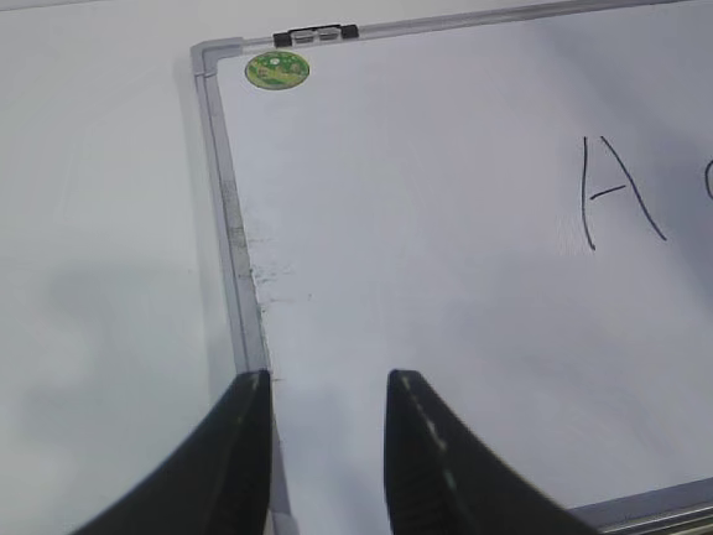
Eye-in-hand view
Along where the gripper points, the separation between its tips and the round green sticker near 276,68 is 45 cm.
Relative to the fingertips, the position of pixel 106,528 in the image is lower.
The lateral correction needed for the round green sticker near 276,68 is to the left.
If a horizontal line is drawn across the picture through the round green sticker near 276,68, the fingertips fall below it.
